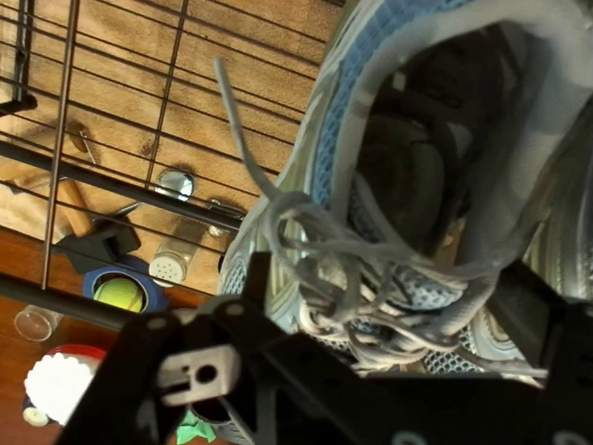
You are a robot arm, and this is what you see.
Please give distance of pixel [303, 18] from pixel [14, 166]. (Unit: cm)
39.1 cm
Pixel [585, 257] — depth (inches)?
6.1 in
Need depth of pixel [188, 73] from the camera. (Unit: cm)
49.3 cm
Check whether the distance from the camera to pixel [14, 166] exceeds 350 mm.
Yep
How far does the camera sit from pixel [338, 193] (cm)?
14.6 cm
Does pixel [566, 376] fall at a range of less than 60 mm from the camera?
Nope
